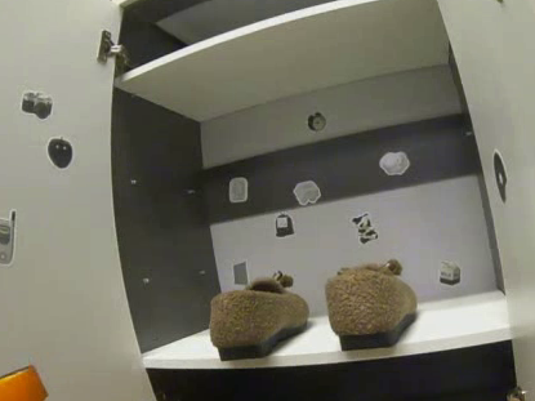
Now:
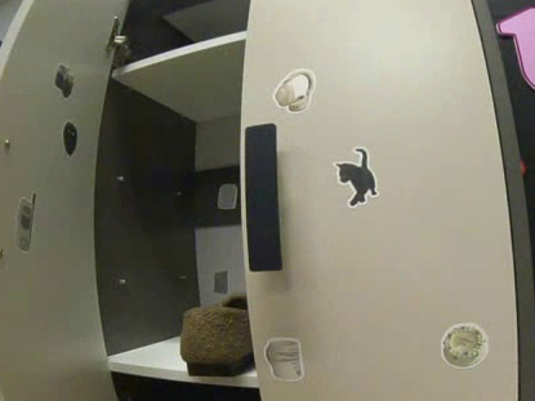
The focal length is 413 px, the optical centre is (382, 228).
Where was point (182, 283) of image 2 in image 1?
[202, 277]
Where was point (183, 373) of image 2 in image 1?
[216, 360]
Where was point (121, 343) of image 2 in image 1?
[155, 339]
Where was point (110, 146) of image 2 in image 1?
[121, 151]
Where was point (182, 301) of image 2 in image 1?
[206, 293]
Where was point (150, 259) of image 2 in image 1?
[168, 260]
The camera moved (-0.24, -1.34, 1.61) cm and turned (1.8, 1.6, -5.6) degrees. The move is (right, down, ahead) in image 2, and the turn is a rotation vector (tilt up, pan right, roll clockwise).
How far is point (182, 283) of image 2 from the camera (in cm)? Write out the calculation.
Match in image 1: (202, 277)
Lens distortion: too large to triangulate
Estimated depth: about 68.4 cm
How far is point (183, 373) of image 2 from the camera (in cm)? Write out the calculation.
Match in image 1: (216, 360)
Lens distortion: too large to triangulate
Estimated depth: about 43.5 cm
